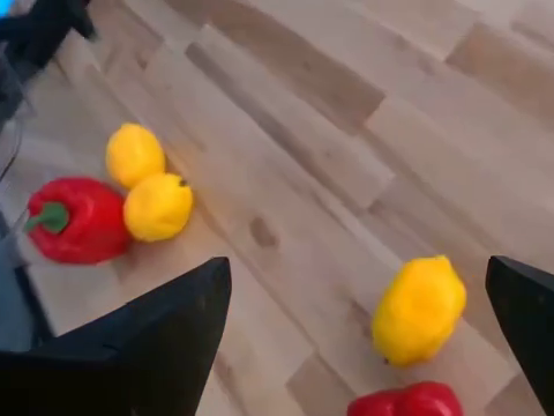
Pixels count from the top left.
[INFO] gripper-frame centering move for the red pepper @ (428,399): Right 3.8 cm / down 9.9 cm.
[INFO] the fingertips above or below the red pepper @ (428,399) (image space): Above.
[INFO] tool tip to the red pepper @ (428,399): 11.5 cm.
